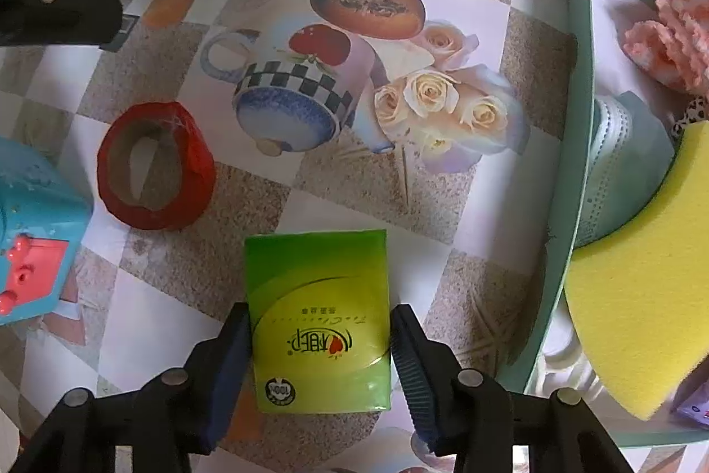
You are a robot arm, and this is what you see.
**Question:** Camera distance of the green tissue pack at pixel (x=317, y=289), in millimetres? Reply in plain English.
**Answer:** Seen from the camera, the green tissue pack at pixel (x=317, y=289) lies at a depth of 107 mm.

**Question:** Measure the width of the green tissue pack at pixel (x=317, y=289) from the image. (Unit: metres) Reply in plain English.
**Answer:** Edge to edge, the green tissue pack at pixel (x=317, y=289) spans 0.044 m.

